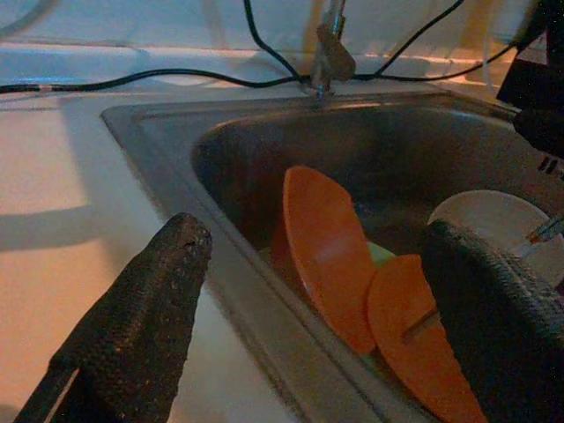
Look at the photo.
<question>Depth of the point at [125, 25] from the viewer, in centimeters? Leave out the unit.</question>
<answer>32.6</answer>
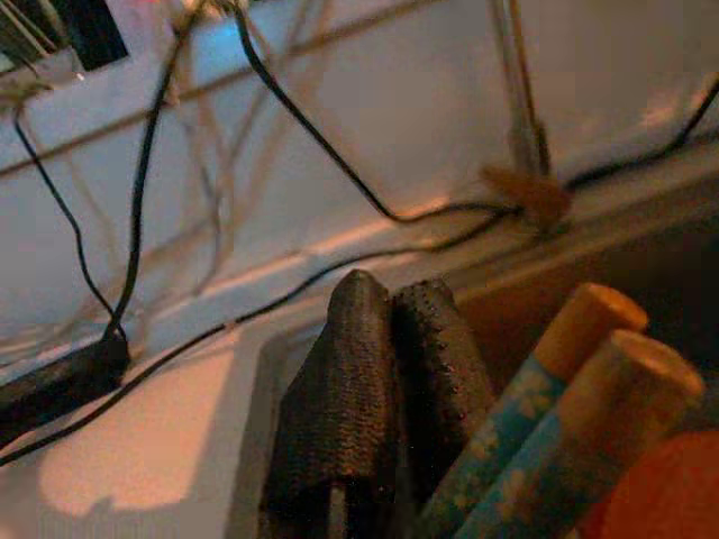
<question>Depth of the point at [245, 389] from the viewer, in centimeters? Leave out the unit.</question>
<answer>33.2</answer>
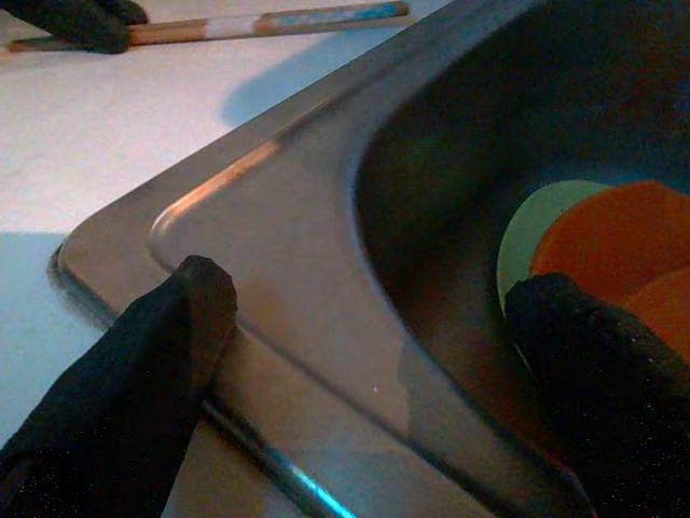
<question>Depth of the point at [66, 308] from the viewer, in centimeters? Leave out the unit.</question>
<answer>11.0</answer>
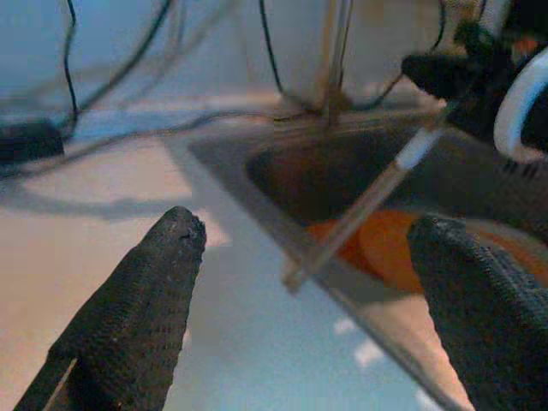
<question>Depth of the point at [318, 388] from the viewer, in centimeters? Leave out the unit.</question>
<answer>17.8</answer>
